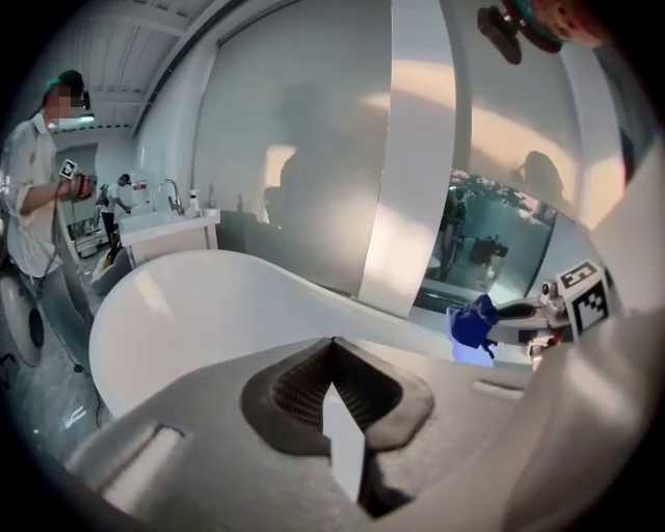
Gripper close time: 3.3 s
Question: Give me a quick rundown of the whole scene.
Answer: It's a fisheye view over a smooth white tub in a bright room, with gripper hardware in the foreground. A person in a light shirt stands on the left holding a device with a square marker, and someone else is further back near a white sink. On the right there's another device with black-and-white markers and a dark blue item near its end.

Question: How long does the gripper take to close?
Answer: The gripper takes 3.3 s to close.

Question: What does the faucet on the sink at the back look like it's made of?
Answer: Shiny metal, maybe chrome

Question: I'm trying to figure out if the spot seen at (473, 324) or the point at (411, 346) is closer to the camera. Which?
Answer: the spot seen at (473, 324)

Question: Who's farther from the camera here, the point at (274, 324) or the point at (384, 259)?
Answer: the point at (274, 324)

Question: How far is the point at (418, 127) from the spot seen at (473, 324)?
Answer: 531 millimeters

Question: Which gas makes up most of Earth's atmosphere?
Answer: Nitrogen makes up most of Earth's atmosphere.

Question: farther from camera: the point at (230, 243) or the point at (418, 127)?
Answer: the point at (230, 243)

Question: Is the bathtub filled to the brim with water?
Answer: No, the tub isn't filled with water.

